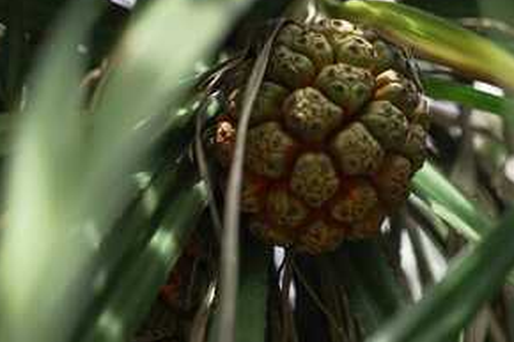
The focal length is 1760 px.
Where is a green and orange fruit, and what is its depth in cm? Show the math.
Location: (325, 135)
Endpoints: (289, 247), (360, 27)
Size in pixels = √((360 − 289)² + (247 − 27)²) = 231 px
Real size ≈ 17.1 cm
Depth = focal length × real size ÷ size in pixels = 1760 × 17.1 ÷ 231 = 130.3 cm
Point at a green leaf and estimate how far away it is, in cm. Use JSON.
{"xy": [463, 54], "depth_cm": 128.0}
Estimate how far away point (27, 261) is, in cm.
87.5
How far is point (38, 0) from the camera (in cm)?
170.3
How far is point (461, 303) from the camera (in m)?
1.064
